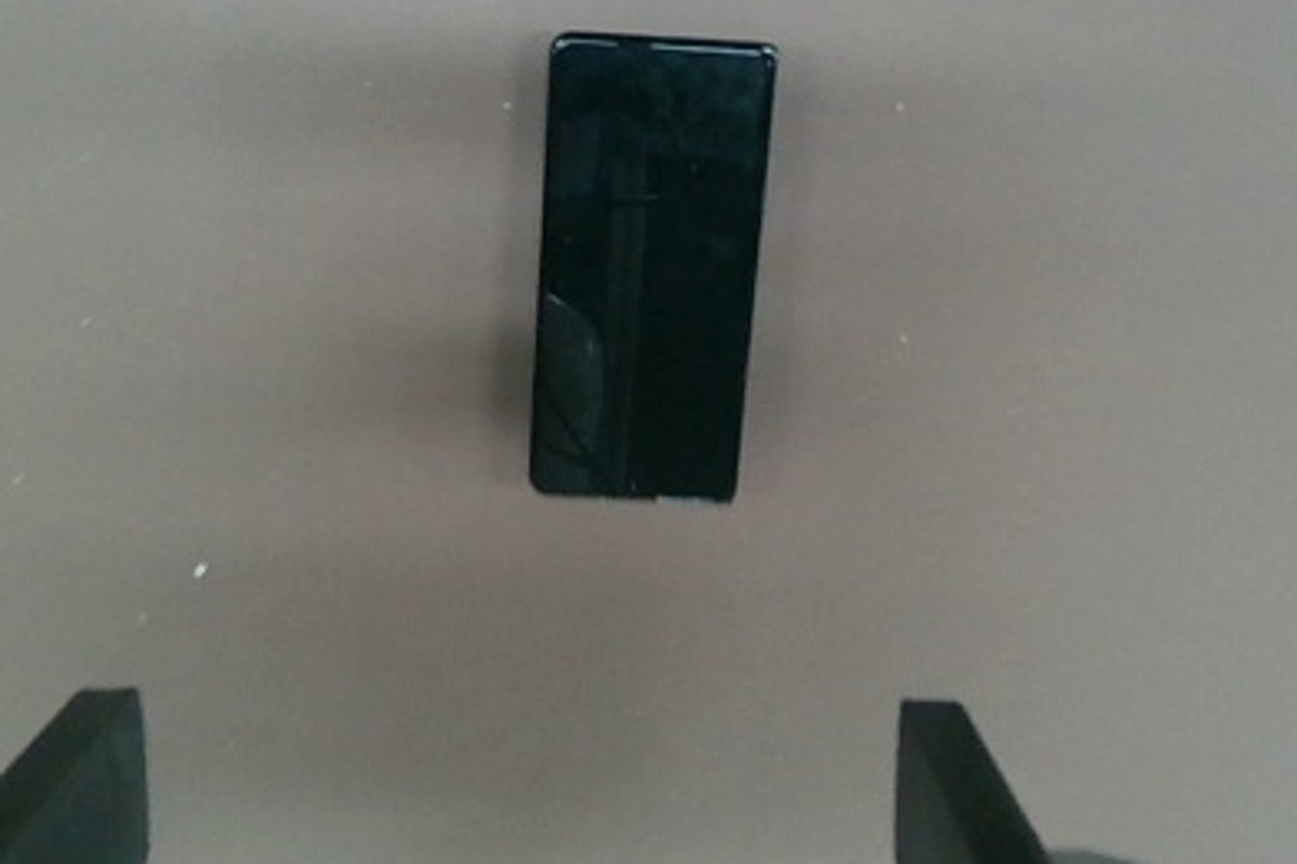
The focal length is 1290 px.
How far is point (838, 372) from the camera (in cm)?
44.4
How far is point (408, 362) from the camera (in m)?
0.435
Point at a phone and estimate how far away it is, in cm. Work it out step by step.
Position in the image: (656, 269)
Opposite edges: (638, 496), (664, 37)
Span in the image = sqrt((664 - 638)**2 + (496 - 37)**2) = 460 px
Actual span ~ 15.5 cm
Depth = focal length * actual span / span in the image = 1290 * 15.5 / 460 = 43.5 cm
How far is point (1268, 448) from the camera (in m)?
0.459
